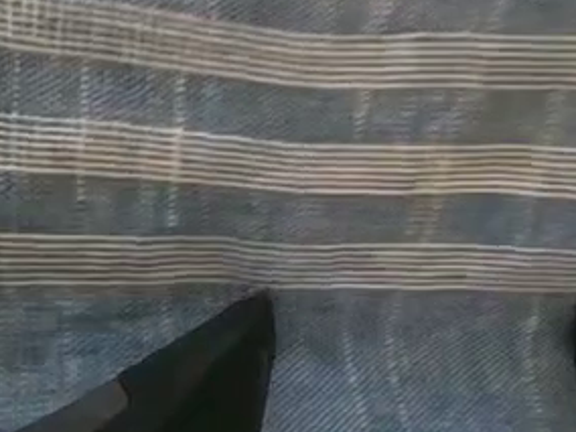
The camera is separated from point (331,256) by 11.4 centimetres.
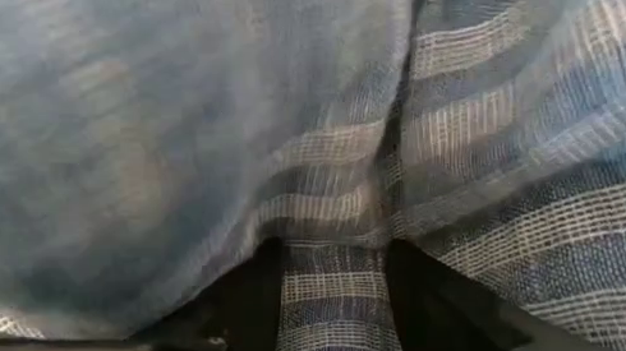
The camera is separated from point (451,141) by 9.8 centimetres.
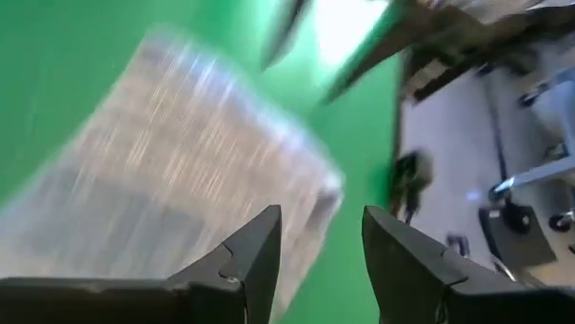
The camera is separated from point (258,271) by 6.9 centimetres.
